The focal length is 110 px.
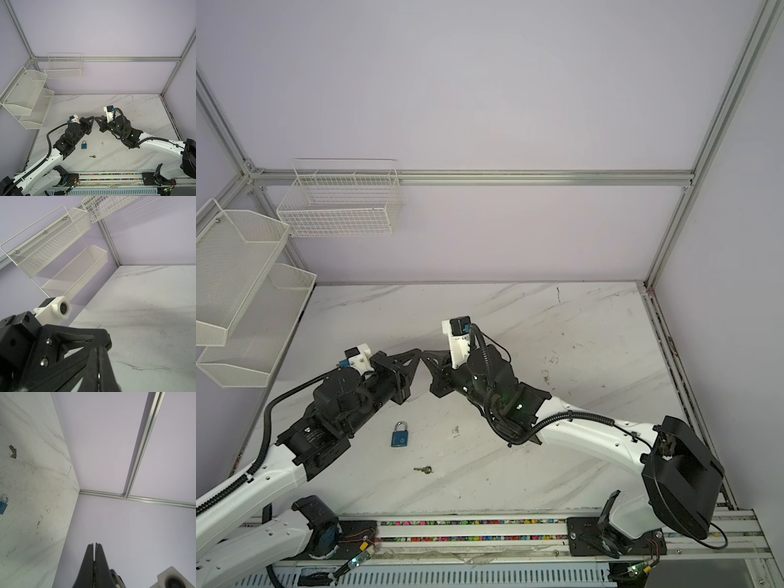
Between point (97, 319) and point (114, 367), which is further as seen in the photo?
point (97, 319)

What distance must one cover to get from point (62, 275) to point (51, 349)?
18.64 inches

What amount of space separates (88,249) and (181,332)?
0.52m

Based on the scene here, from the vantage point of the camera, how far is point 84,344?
12.6 centimetres

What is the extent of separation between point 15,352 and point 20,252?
1.512 ft

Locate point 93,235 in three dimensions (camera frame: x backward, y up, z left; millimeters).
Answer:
(-644, 322, 25)

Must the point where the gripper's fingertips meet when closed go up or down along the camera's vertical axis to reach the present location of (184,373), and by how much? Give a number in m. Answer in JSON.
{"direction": "down", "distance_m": 0.122}

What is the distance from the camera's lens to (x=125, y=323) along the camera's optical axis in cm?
42.6

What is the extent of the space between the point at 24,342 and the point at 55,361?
0.118 ft

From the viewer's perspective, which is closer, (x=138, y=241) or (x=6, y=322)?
(x=6, y=322)

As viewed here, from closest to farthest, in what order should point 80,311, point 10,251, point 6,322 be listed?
point 6,322
point 10,251
point 80,311

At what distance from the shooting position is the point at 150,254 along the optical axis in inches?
22.78

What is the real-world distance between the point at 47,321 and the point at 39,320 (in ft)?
0.04

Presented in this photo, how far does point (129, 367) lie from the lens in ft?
1.06

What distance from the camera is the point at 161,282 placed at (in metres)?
0.47

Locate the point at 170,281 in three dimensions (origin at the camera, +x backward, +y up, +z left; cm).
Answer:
(-45.1, 4.8, -29.5)

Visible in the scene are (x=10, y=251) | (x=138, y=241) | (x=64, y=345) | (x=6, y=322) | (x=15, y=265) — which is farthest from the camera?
(x=138, y=241)

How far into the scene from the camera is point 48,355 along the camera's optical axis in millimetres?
108

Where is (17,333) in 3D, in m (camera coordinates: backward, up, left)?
(-0.107, -0.036, 0.078)

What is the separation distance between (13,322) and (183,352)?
365mm

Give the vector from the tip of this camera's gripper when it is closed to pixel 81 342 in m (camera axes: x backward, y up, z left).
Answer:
(-0.031, -0.003, 0.018)

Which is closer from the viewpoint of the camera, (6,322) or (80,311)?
(6,322)

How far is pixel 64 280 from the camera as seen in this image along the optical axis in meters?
0.56

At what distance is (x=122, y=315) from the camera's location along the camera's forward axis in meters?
0.46

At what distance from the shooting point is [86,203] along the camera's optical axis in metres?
0.55

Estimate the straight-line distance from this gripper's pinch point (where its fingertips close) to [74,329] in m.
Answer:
0.04

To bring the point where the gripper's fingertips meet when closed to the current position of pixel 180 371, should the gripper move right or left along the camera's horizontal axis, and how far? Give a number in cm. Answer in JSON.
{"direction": "right", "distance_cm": 19.6}
